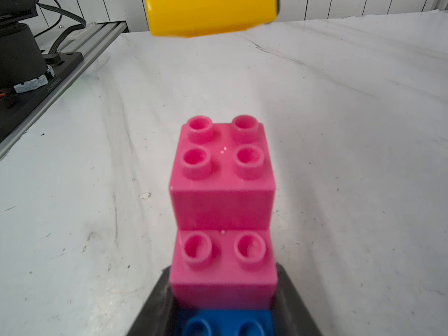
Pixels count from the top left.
In the wrist camera image, what side-to-side and up-down translation aligns the tool tip with the pink brick at (x=223, y=262)? No need to be exact. Spell it out. Left by zero inches and up by one inch.
How far am I from the blue brick at (x=223, y=334), measured at the fingertips? No need to be exact. Spell it out. One inch.
